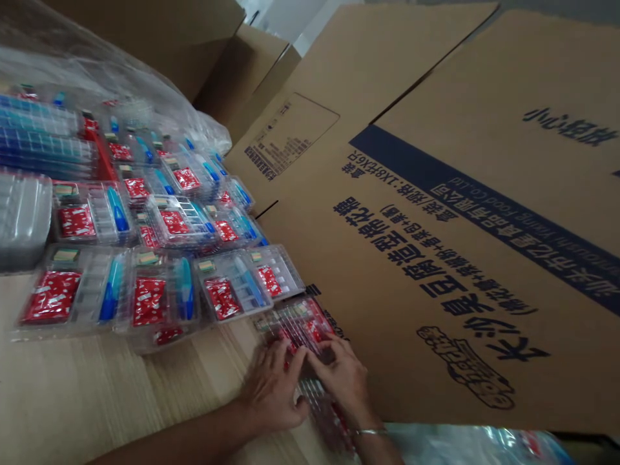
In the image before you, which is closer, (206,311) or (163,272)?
(163,272)

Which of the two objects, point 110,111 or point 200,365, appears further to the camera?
point 110,111

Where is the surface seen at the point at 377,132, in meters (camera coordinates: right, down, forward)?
(0.122, -0.260, 0.471)

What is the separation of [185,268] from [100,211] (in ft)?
0.668

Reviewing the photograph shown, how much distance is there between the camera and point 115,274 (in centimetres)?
22.5

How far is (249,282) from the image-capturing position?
14.23 inches

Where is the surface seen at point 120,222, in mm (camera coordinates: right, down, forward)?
(-302, -23, 259)

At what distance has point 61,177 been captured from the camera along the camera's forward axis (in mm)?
248

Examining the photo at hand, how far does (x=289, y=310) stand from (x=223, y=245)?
230mm

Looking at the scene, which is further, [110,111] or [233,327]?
[110,111]

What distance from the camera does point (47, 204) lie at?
0.559 ft

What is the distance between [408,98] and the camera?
1006 millimetres

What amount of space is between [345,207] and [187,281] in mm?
383

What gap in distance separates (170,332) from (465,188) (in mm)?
544

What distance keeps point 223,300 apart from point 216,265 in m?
0.086

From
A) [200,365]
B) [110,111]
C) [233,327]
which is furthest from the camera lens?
[110,111]

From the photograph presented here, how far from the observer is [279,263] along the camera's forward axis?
46.5 centimetres

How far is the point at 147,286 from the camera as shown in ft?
0.739

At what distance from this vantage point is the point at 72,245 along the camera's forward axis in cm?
20.4

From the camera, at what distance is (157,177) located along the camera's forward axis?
378 mm

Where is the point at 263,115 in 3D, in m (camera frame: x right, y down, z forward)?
(-0.146, -0.501, 0.653)

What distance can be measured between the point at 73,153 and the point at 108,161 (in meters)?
0.103

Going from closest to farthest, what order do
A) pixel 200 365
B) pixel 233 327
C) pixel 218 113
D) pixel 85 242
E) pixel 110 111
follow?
pixel 85 242
pixel 200 365
pixel 233 327
pixel 110 111
pixel 218 113
